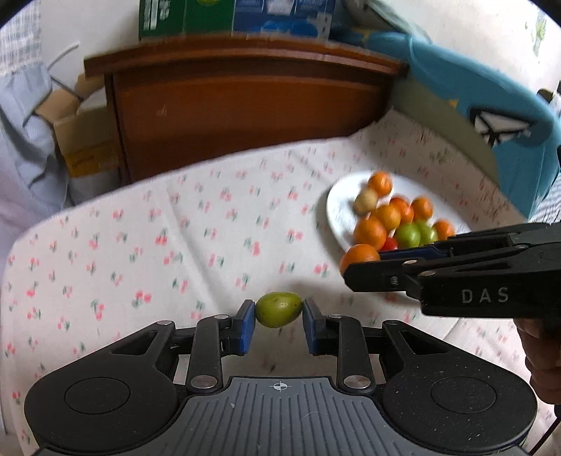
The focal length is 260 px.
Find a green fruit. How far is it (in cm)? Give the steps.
Pixel: (277, 309)
Endpoints: (278, 292), (278, 327)
Size in the image = 327 − 292 = 35 px
Real size ≈ 2.0 cm
Depth = focal length × real size / size in the image = 260 × 2.0 / 35 = 14.9 cm
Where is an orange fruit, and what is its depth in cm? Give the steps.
Pixel: (361, 252)
Endpoints: (339, 263), (375, 249)
Size in the image = √((375 − 339)² + (263 − 249)²) = 39 px
Real size ≈ 2.7 cm
Depth = focal length × real size / size in the image = 260 × 2.7 / 39 = 18.0 cm
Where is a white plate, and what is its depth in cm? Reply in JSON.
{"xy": [342, 219], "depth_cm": 27.0}
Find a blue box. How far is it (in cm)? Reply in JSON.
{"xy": [298, 18], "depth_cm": 40.7}
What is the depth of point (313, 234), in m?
0.266
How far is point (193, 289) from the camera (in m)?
0.205
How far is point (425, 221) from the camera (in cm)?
28.8
